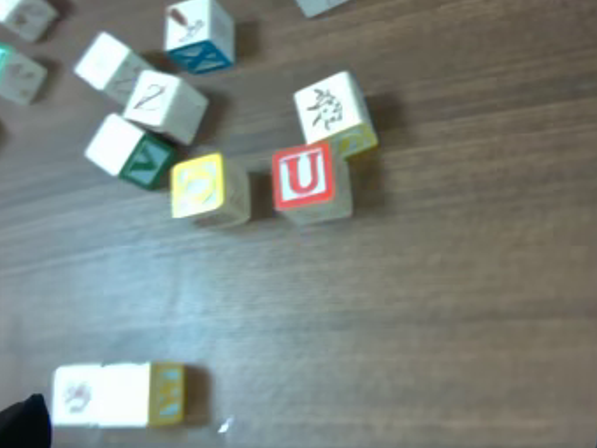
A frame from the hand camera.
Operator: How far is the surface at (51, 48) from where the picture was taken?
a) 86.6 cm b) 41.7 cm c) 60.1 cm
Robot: b
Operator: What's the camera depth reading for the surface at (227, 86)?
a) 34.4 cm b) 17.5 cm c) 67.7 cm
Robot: a
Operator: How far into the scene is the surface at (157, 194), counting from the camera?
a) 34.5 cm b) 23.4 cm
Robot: a
